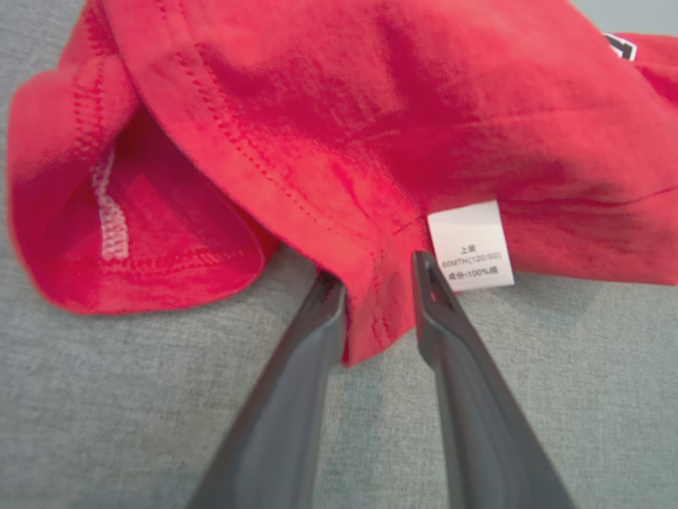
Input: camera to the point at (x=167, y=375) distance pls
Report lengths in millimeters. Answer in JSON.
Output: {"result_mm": 98}
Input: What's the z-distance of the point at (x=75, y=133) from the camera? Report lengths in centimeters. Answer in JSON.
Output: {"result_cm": 8.1}
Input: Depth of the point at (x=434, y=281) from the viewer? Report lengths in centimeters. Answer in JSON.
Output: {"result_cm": 9.0}
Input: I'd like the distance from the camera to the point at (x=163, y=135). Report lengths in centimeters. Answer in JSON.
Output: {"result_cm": 10.4}
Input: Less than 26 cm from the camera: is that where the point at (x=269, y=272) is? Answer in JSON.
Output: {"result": true}
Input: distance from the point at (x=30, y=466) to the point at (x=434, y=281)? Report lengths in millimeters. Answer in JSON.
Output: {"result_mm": 109}
